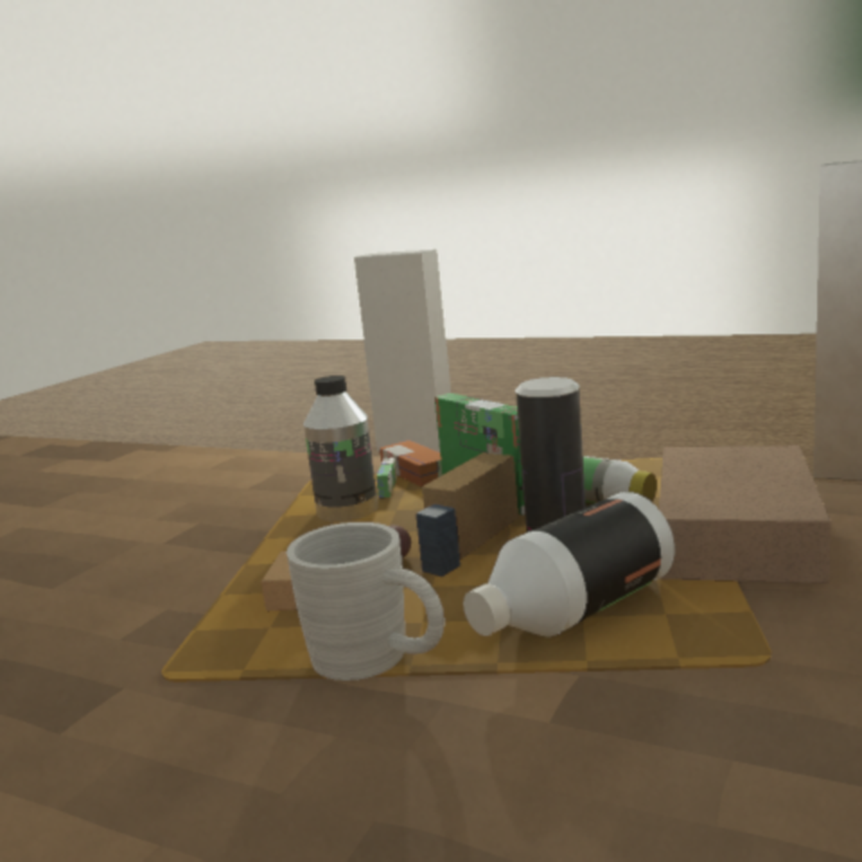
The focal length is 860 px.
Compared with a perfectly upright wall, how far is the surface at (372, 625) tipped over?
4°.
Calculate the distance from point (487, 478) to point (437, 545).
89 mm.
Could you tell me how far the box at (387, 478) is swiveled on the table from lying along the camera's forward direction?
6°.
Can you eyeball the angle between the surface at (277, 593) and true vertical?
0°.
